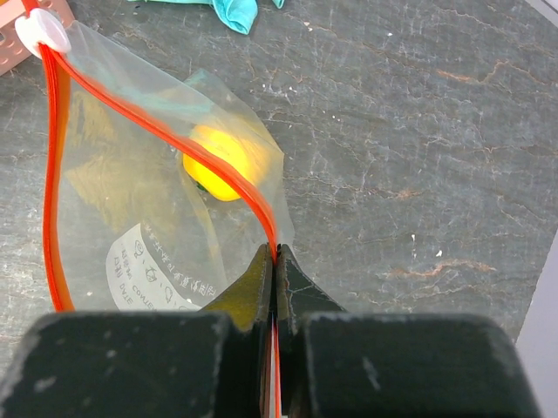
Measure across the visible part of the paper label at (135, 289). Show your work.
Physical size ≈ 5.5 cm
Opposite edges: (116, 304), (161, 271)
Size in pixels = √((161 - 116)² + (304 - 271)²) = 56 px
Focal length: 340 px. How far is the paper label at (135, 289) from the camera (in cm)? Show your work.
Depth = focal length × physical size / size in pixels = 340 × 5.5 / 56 = 33.4 cm
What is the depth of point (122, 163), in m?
0.343
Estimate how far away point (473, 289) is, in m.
0.469
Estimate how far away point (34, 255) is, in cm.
32.3
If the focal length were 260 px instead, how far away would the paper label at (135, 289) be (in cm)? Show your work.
Depth = focal length × physical size / size in pixels = 260 × 5.5 / 56 = 25.5 cm
